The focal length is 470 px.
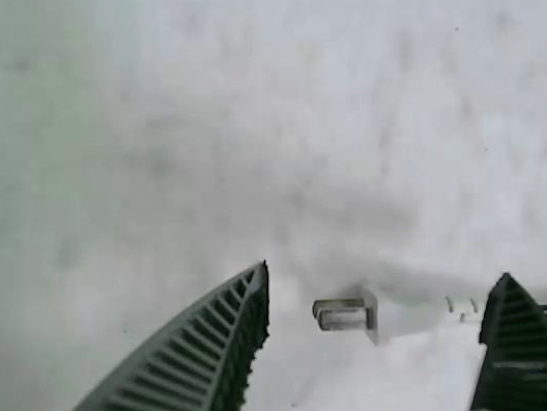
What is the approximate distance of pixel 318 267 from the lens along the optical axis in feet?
0.480

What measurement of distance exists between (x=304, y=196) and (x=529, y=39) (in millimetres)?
80

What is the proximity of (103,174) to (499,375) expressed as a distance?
0.120m

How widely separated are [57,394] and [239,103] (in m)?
0.111

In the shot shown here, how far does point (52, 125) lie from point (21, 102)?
0.012 meters

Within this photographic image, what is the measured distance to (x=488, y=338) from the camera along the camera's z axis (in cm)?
9.5

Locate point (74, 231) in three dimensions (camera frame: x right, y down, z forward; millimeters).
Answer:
(-62, 8, 150)

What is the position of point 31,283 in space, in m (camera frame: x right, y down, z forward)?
(-0.077, 0.025, 0.154)

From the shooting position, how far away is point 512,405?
0.081 m

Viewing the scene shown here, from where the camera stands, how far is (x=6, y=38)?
14.4cm

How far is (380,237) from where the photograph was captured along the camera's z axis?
0.144 meters

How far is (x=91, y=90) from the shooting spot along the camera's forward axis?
0.473 feet

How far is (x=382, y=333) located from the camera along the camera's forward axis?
13.1cm

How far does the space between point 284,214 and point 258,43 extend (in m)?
0.052

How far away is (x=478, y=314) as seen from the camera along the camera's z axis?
0.144 meters

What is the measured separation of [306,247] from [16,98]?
10.0 centimetres

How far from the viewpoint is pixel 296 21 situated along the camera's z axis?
0.449ft

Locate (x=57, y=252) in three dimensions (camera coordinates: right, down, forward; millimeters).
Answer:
(-68, 15, 152)
